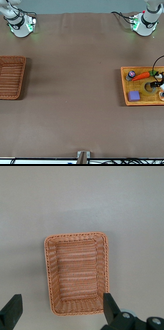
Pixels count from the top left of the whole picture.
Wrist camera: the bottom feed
the basket seen at (48, 273) left-right relation to gripper	Left
TCP approach offset of the basket seen at (48, 273)	38.0 cm
